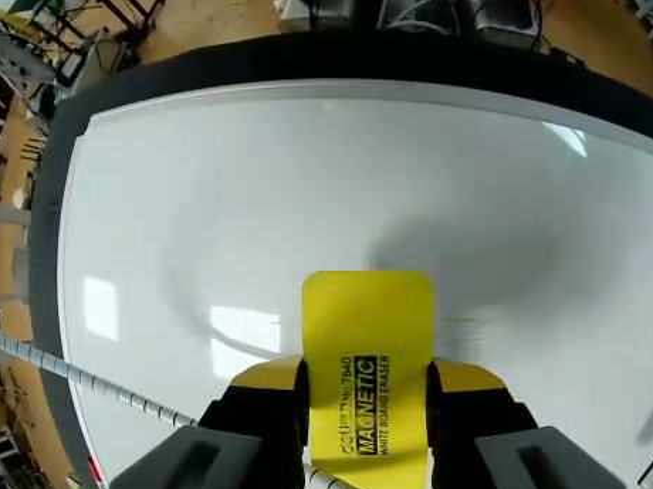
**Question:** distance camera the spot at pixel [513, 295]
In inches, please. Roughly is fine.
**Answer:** 6 inches

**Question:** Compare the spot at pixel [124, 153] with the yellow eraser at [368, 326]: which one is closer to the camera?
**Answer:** The yellow eraser at [368, 326]

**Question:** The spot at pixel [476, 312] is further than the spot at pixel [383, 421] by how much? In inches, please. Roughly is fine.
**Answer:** 3 inches

